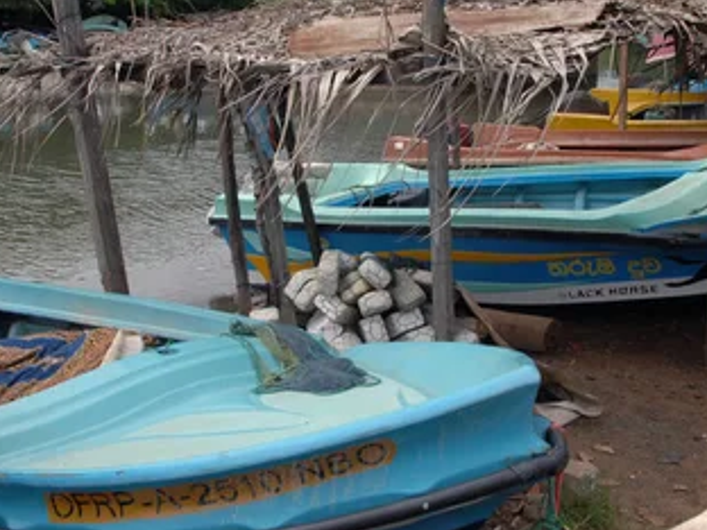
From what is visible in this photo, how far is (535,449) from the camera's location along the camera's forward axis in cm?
343

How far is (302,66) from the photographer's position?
454 cm

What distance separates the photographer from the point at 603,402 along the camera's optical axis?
6.24 m

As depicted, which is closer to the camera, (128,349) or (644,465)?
(128,349)

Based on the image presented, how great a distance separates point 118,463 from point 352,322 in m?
3.49

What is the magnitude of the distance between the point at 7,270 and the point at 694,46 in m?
8.56

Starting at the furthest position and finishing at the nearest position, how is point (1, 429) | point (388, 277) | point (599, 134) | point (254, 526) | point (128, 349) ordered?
1. point (599, 134)
2. point (388, 277)
3. point (128, 349)
4. point (1, 429)
5. point (254, 526)

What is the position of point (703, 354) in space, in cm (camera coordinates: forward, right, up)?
(705, 259, -66)

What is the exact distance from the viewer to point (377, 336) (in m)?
6.64

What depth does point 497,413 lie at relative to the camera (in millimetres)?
3344

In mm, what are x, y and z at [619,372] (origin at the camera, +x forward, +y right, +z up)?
(6846, 1901, -768)

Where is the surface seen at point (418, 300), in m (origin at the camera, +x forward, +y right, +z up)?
(6.70, 0.45, -0.24)

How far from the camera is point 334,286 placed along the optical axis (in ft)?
22.4

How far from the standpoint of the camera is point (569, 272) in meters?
7.58

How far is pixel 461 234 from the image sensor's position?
7.73m

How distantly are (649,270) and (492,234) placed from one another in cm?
123

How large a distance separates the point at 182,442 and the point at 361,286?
11.0ft

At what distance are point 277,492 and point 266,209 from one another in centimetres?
371

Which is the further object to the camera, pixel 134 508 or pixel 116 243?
pixel 116 243

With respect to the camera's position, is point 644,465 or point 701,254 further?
point 701,254

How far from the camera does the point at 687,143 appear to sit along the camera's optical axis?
10.6 meters

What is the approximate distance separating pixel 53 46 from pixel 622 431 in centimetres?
413

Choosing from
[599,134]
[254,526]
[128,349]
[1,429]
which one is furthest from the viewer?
[599,134]
